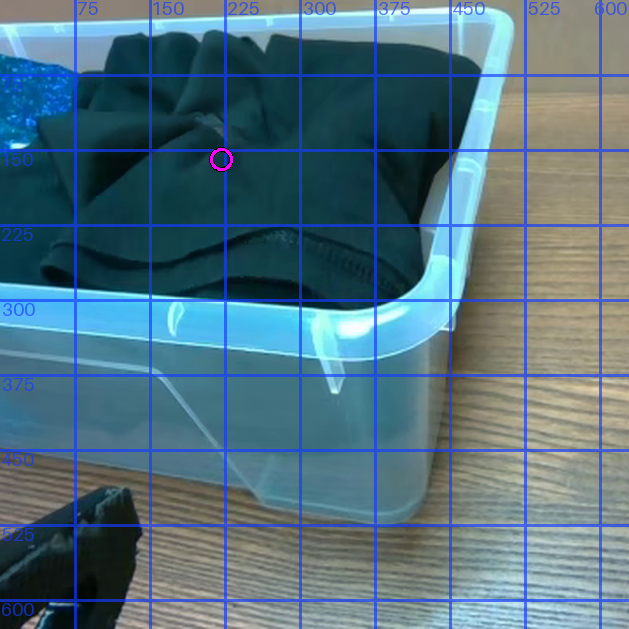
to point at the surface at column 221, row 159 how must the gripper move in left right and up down 0.06 m left / 0.04 m up.
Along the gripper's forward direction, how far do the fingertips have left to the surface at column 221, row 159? 0.13 m.
